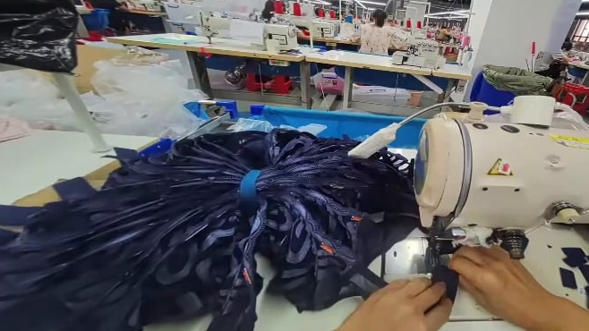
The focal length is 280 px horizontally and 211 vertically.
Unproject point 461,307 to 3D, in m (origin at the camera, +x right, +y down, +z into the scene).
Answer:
(0.174, 0.207, 0.296)

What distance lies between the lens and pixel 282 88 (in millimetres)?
3654

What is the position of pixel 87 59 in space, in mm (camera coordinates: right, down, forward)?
(-501, -378, 972)

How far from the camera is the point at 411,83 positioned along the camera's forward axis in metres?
2.04

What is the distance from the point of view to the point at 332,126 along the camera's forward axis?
88.1cm

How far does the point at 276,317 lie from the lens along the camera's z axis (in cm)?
34.0

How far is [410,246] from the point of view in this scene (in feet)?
1.24

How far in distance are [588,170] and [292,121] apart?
817 mm

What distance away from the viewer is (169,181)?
410 millimetres

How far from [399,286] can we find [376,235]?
0.10 m

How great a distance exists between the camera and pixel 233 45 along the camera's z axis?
6.924 ft

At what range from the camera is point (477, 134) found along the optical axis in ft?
0.65

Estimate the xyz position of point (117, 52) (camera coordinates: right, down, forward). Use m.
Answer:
(-0.458, -0.423, 0.998)

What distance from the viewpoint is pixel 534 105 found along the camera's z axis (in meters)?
0.21
